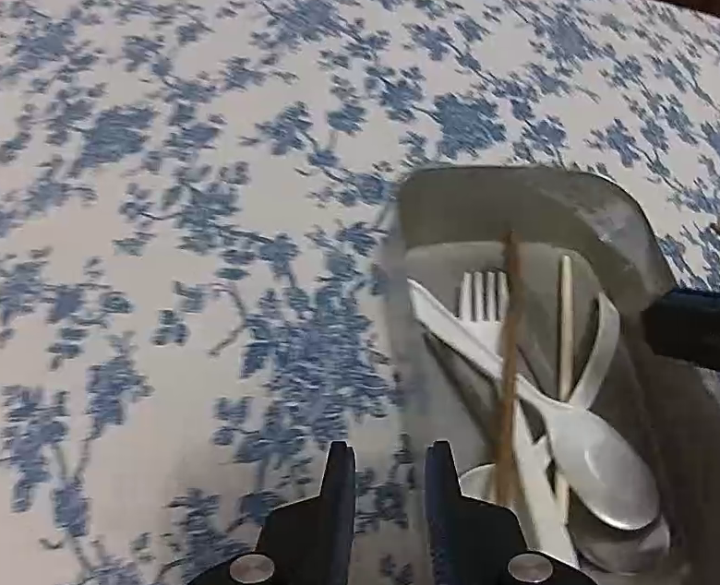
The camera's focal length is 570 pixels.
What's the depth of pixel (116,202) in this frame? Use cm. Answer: ~29.9 centimetres
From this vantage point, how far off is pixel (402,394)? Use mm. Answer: ~243 millimetres
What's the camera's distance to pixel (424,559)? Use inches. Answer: ~7.9 inches
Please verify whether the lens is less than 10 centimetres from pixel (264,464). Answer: nope
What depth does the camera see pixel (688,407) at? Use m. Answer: ~0.216 metres
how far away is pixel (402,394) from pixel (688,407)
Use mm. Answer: ~128 millimetres
